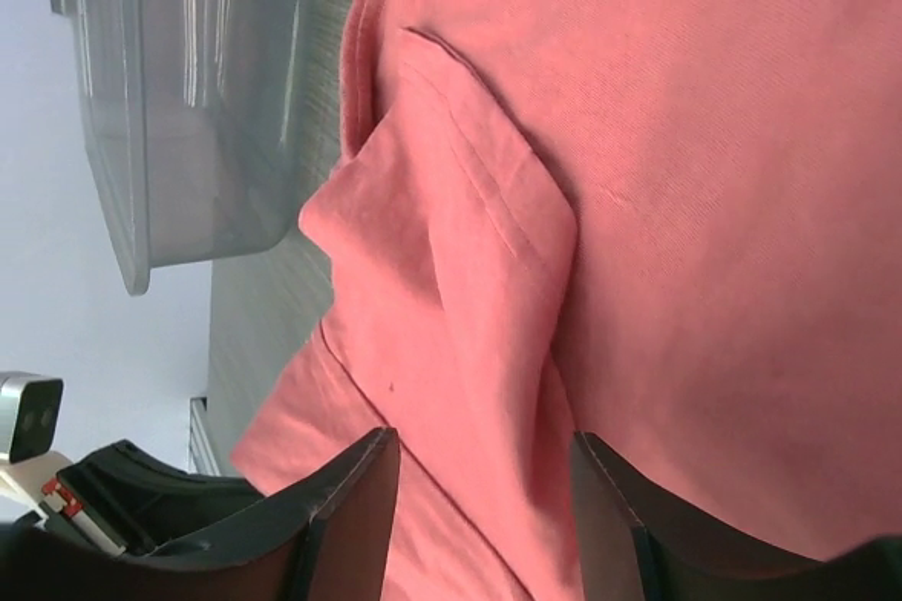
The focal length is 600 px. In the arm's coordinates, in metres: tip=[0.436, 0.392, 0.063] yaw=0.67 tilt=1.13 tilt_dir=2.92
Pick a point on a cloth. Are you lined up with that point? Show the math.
Cloth: at (490, 353)
Where the gripper would land if lowered vertically: (528, 432)
Gap right in the image ≈ -0.011 m
Gap up in the image ≈ 0.020 m
Image right, in the arm's axes = (cos(yaw), sin(yaw)) = (cos(0.67), sin(0.67)) = (0.784, 0.621)
Image up, in the arm's axes = (-sin(yaw), cos(yaw)) = (-0.621, 0.784)
Move = gap right · image right + gap up · image up = -0.011 · (0.784, 0.621) + 0.020 · (-0.621, 0.784) = (-0.021, 0.009) m
Goal = tip + move = (0.436, 0.392) + (-0.021, 0.009) = (0.415, 0.401) m
Length of the move = √((-0.021)² + 0.009²) = 0.023 m
Lined up (within 0.02 m)? 0.023 ≥ 0.02, so no
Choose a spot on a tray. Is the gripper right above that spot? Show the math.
Tray: at (184, 123)
Where the gripper would land if lowered vertically: (528, 432)
Gap right in the image ≈ -0.203 m
Gap up in the image ≈ 0.120 m
Image right, in the arm's axes = (cos(yaw), sin(yaw)) = (cos(0.67), sin(0.67)) = (0.784, 0.621)
Image up, in the arm's axes = (-sin(yaw), cos(yaw)) = (-0.621, 0.784)
Move = gap right · image right + gap up · image up = -0.203 · (0.784, 0.621) + 0.120 · (-0.621, 0.784) = (-0.234, -0.032) m
Goal = tip + move = (0.436, 0.392) + (-0.234, -0.032) = (0.202, 0.360) m
Length of the move = √((-0.234)² + (-0.032)²) = 0.236 m
Lined up (within 0.02 m)? 0.236 ≥ 0.02, so no
